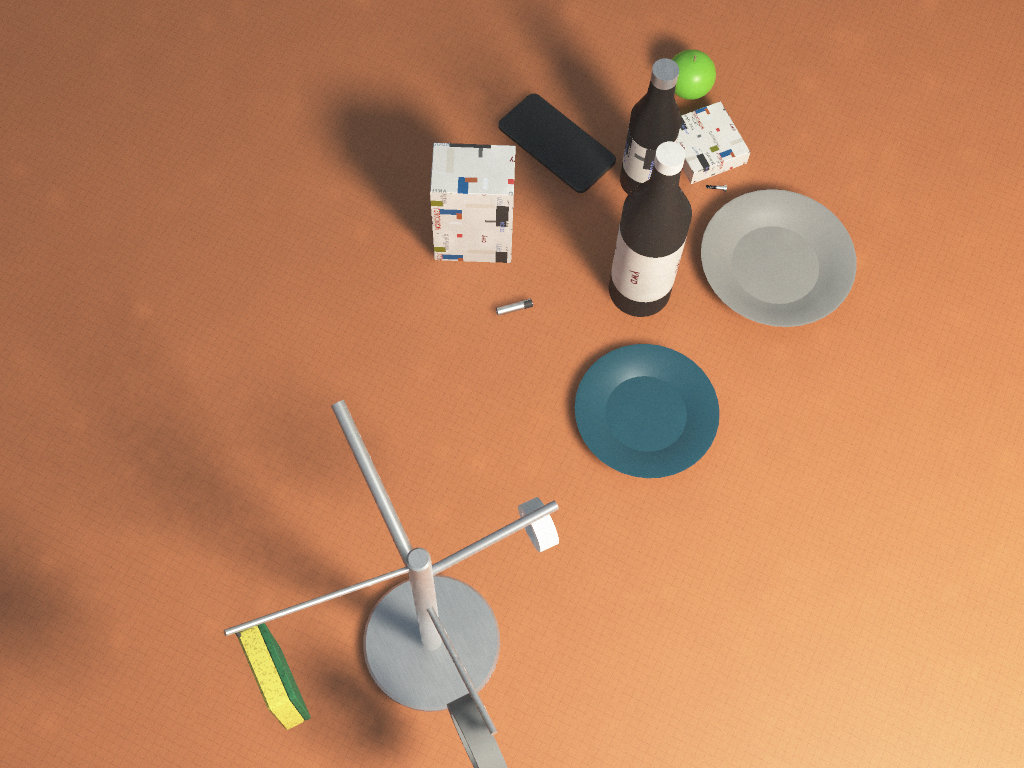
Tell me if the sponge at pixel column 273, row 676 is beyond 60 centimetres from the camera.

Yes

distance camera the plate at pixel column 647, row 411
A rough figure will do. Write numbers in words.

One hundred sixty centimetres

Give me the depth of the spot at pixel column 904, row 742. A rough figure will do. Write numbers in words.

One hundred forty-six centimetres

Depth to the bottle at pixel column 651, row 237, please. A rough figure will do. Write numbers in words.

One hundred forty-seven centimetres

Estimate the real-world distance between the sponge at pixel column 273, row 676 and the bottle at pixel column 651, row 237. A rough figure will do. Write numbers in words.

Sixty-four centimetres

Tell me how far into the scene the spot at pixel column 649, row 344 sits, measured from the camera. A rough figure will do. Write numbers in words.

One hundred sixty-two centimetres

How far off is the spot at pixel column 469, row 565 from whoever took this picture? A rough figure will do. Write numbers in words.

One hundred fifty-two centimetres

